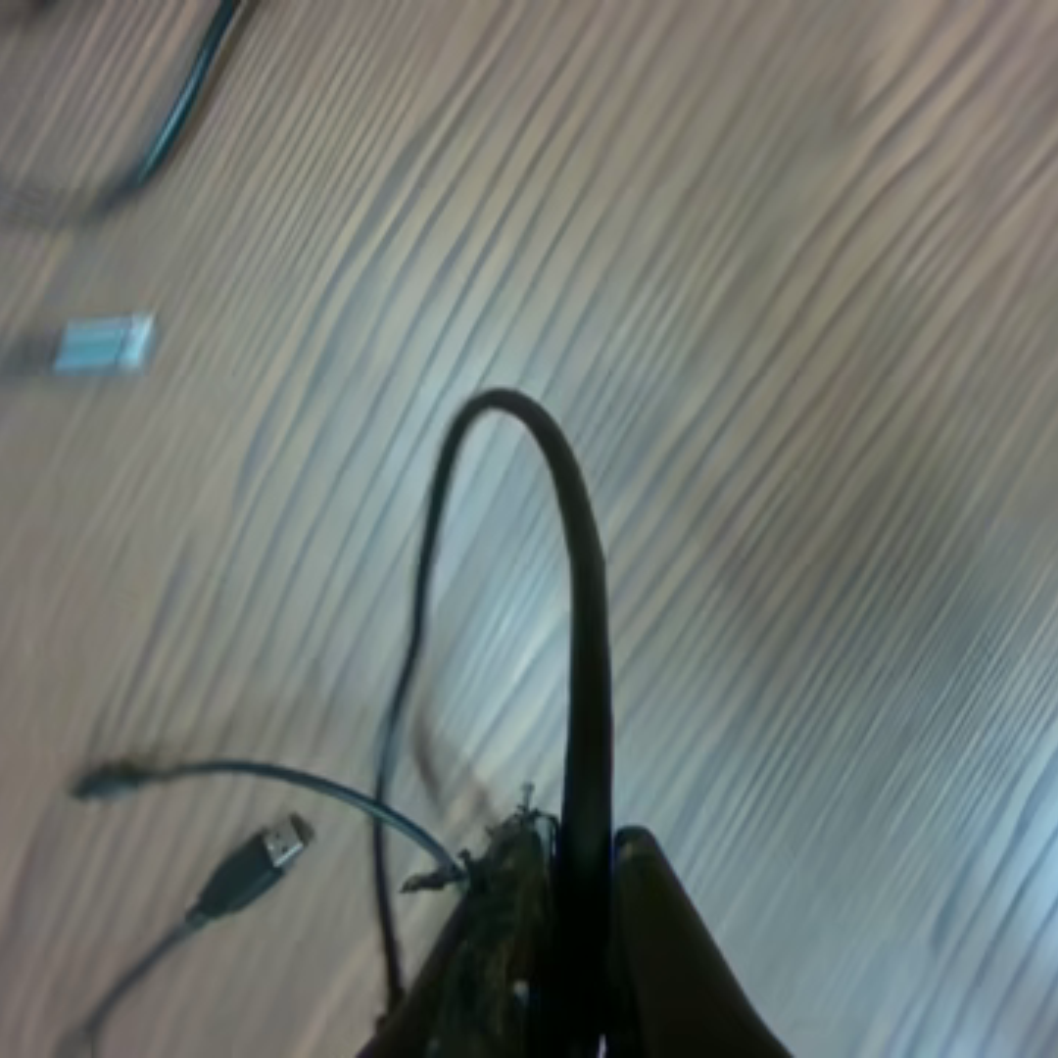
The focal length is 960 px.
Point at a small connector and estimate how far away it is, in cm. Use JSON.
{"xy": [101, 342], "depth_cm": 32.7}
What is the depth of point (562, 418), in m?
0.320
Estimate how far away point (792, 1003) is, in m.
0.325
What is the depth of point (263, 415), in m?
0.325
